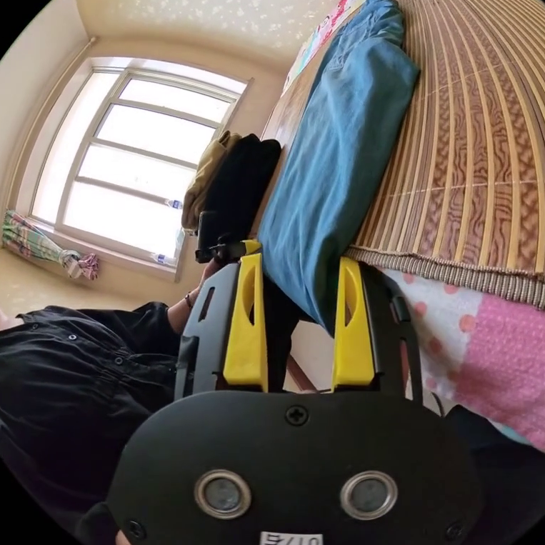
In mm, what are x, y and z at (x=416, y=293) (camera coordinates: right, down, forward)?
(82, 13, 97)

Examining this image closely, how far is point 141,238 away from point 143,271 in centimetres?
32.3

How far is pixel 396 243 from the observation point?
115 millimetres

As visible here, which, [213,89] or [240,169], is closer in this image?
[240,169]

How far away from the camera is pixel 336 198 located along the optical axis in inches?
6.18

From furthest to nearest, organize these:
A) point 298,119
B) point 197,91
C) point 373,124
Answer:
point 197,91 → point 298,119 → point 373,124

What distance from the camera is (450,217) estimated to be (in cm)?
7.9

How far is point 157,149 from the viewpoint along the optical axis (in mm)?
1575

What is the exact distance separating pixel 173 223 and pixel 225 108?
1.282m

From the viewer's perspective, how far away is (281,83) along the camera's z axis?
4.679ft

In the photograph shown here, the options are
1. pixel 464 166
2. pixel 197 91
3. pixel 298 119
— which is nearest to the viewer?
pixel 464 166

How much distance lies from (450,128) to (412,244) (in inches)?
3.56

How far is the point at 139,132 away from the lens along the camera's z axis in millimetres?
1488

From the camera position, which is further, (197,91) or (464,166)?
(197,91)

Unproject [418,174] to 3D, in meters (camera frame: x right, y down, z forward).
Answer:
(0.100, -0.068, 0.105)

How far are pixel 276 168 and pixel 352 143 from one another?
43.2 centimetres

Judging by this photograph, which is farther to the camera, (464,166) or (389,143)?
(389,143)

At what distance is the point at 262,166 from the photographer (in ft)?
1.789

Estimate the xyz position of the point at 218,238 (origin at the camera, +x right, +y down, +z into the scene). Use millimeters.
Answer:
(-169, -104, 608)

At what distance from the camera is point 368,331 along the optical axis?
7.3cm

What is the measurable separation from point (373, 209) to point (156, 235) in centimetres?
198.8

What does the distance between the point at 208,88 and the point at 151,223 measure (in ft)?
4.829

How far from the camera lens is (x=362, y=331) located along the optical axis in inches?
2.83
